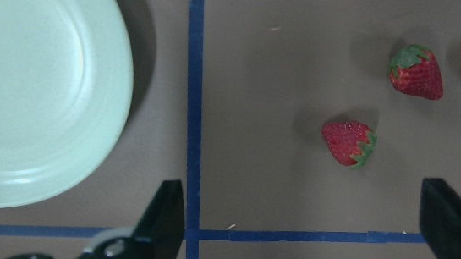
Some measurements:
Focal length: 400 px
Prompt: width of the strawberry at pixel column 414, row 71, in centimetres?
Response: 2.9 centimetres

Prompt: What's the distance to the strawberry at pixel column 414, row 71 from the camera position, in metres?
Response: 0.241 metres

